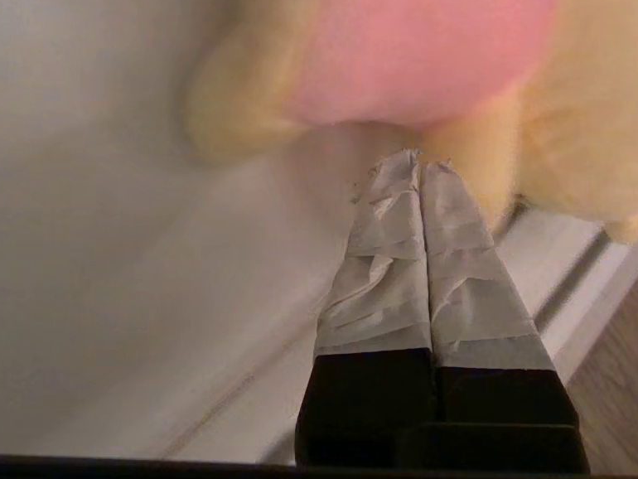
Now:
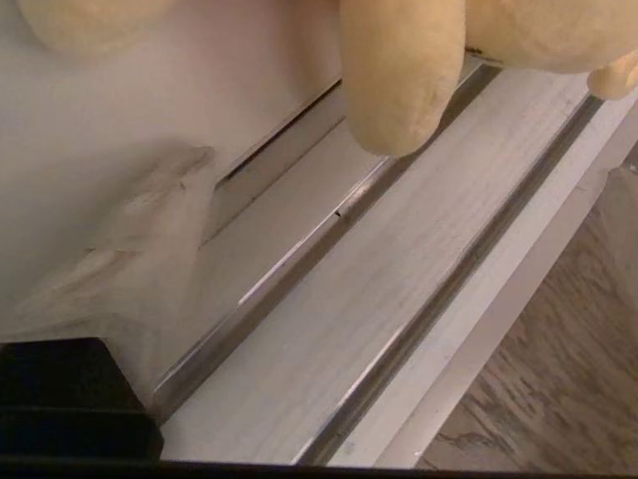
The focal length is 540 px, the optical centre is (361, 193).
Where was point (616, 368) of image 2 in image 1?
[630, 460]
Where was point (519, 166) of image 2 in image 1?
[555, 275]
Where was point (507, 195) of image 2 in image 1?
[545, 299]
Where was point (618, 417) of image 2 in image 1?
out of view
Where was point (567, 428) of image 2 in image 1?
out of view
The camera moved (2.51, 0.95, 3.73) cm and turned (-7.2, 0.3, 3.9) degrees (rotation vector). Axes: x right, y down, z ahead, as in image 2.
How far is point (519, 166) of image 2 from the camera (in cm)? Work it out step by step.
Same point in image 1: (555, 275)
Lens distortion: small
Corrected for the turn = (555, 275) rotated by (7.2, -0.3, -3.9) degrees = (553, 193)
Shift in x = 553 - 519 = 34 px
Pixels from centre = 553 - 361 = 192 px
Depth = (focal length * move right - pixels from centre * move ahead) / shift = (540 * 2.51 - 192 * 3.73) / 34 = (1355.4 - 716.16) / 34 = 639.24 / 34 = 18.8 cm
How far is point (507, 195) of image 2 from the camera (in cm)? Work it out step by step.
Same point in image 1: (545, 299)
Lens distortion: small
Corrected for the turn = (545, 299) rotated by (7.2, -0.3, -3.9) degrees = (543, 217)
Shift in x = 543 - 507 = 36 px
Pixels from centre = 543 - 361 = 182 px
Depth = (focal length * move right - pixels from centre * move ahead) / shift = (540 * 2.51 - 182 * 3.73) / 36 = (1355.4 - 678.86) / 36 = 676.54 / 36 = 18.8 cm
